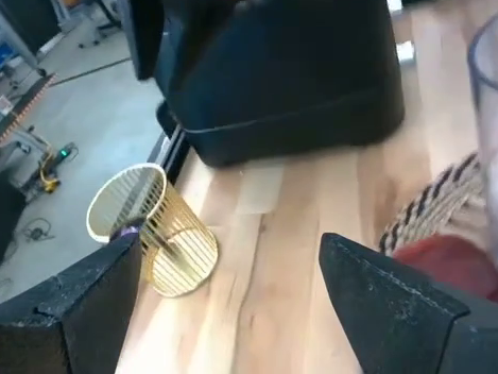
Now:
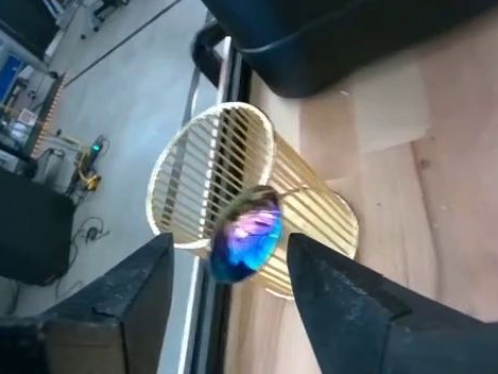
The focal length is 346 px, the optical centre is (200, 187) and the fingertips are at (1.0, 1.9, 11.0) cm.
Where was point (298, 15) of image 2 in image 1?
[217, 119]
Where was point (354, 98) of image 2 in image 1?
[244, 178]
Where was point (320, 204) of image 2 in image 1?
[200, 240]
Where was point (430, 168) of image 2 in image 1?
[265, 232]
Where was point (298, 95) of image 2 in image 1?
[214, 165]
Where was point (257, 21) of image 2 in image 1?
[193, 114]
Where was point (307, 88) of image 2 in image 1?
[217, 163]
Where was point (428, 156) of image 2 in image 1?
[267, 224]
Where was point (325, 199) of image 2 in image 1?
[203, 237]
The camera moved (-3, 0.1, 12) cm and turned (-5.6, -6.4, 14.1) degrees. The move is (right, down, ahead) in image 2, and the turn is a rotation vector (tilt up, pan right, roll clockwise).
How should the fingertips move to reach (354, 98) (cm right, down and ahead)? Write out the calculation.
In image 1: (244, 178)
Lens distortion: small
Without the rotation = (244, 178) rotated by (5.6, 6.4, -14.1) degrees = (276, 128)
Parallax in x = 276 − 354 = -78 px
Pixels from centre = 276 − 200 = 76 px
Depth = (focal length × move right − pixels from centre × move ahead) ÷ parallax = (346 × (-3) − 76 × 12) ÷ (-78) = (-1038 − 912) ÷ (-78) = -1950 ÷ (-78) = 25.0 cm
Right of the camera = (x − centre x) × depth ÷ focal length = (354 − 200) × 25.0 ÷ 346 = 11.1 cm
Down from the camera = (y − centre y) × depth ÷ focal length = (98 − 187) × 25.0 ÷ 346 = -6.4 cm
Offset = (right, down, depth) − fingertips = (11.1, -6.4, 25.0) − (1.0, 1.9, 11.0) = (10.1, -8.3, 14.0) cm
Between the fingers? no
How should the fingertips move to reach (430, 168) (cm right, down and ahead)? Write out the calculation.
In image 1: (265, 232)
Lens distortion: small
Without the rotation = (265, 232) rotated by (5.6, 6.4, -14.1) degrees = (310, 177)
Parallax in x = 310 − 430 = -120 px
Pixels from centre = 310 − 200 = 110 px
Depth = (focal length × move right − pixels from centre × move ahead) ÷ parallax = (346 × (-3) − 110 × 12) ÷ (-120) = (-1038 − 1320) ÷ (-120) = -2358 ÷ (-120) = 19.6 cm
Right of the camera ≈ 13.2 cm
Down from the camera ≈ -1.1 cm
Offset = (right, down, depth) − fingertips = (13.2, -1.1, 19.6) − (1.0, 1.9, 11.0) = (12.2, -3.0, 8.6) cm
Between the fingers? no
